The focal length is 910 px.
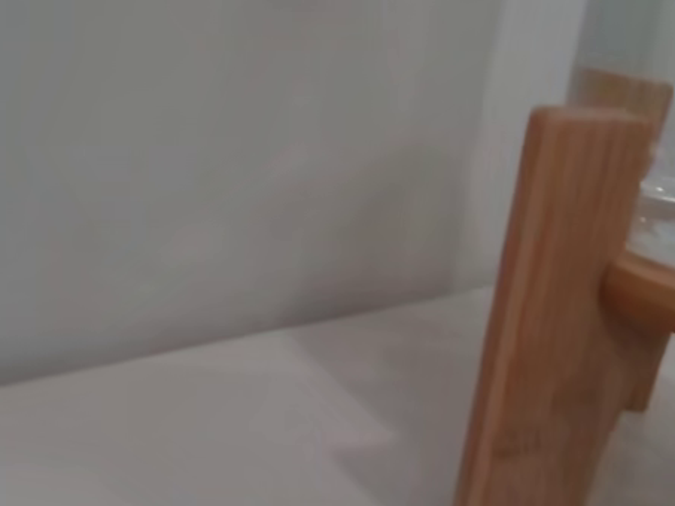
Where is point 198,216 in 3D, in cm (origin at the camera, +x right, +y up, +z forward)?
(-5.8, 1.5, 38.3)

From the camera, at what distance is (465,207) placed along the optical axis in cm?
49.4

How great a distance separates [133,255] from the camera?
1.214 feet

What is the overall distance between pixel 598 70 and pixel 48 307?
0.220 m

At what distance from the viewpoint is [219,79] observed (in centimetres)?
36.3

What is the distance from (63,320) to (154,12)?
4.90 inches

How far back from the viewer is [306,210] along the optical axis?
0.419 meters

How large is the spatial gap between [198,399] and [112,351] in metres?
0.051

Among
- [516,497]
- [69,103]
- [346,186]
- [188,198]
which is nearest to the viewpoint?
[516,497]

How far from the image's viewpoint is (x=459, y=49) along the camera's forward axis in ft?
1.456

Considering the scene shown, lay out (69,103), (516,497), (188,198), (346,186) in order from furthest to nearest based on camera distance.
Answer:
(346,186), (188,198), (69,103), (516,497)

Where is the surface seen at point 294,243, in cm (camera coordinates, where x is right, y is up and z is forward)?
(-2.0, 0.5, 42.3)

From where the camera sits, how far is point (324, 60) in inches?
15.42

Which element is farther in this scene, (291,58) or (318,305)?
(318,305)

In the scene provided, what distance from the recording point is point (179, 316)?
1.302 feet

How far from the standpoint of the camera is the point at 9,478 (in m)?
0.293

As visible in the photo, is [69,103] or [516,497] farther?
[69,103]

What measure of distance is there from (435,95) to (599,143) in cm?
21.7

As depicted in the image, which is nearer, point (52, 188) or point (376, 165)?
point (52, 188)

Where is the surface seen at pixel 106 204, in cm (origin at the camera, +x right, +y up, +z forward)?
(-8.8, 1.9, 35.3)

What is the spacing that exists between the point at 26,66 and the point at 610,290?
0.673 ft

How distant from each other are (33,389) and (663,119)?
239mm

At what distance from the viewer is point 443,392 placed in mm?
386
